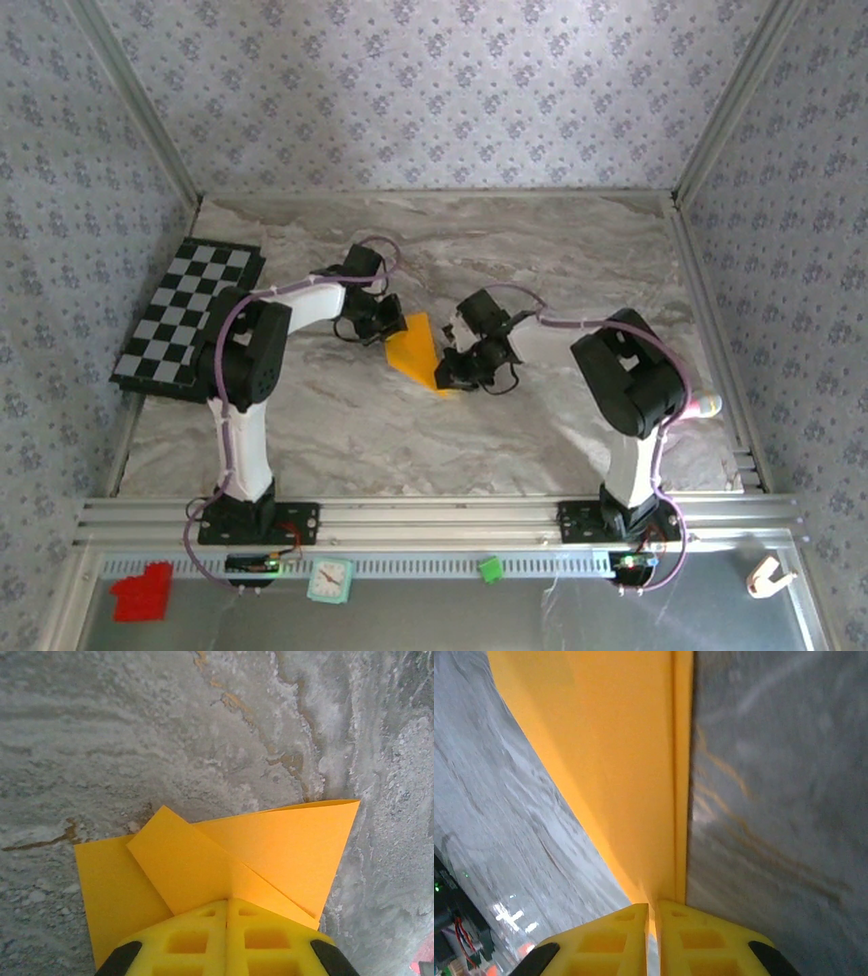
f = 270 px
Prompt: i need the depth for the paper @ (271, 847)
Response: About 0.090 m

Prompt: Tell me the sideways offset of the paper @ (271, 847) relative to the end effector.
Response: 0.016 m to the right

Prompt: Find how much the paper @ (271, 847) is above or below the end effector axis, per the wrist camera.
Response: 0.023 m up

